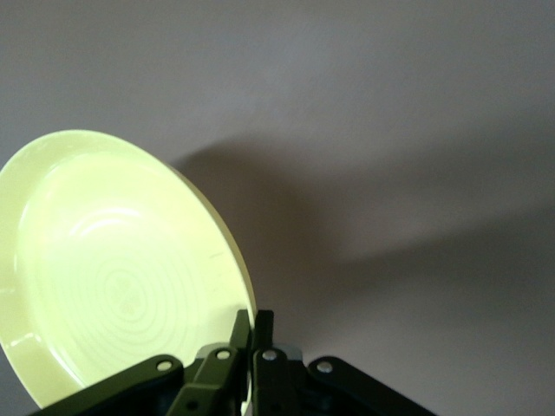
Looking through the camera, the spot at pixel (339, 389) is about 10.0 cm away.
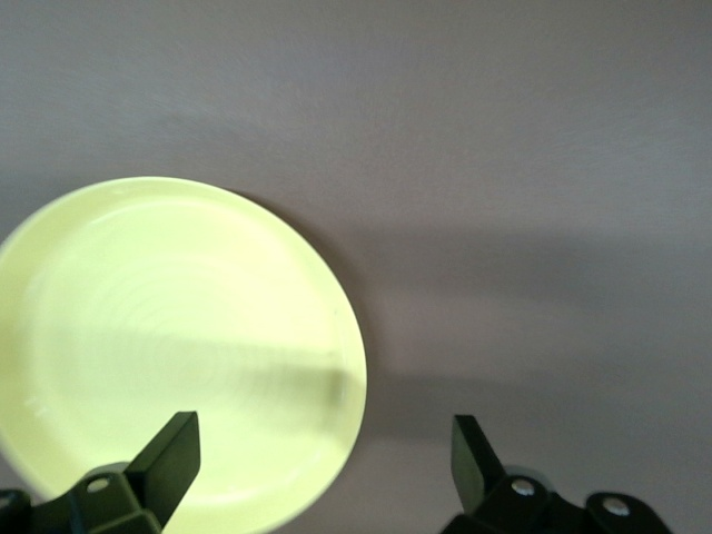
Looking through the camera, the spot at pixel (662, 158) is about 20.1 cm away.
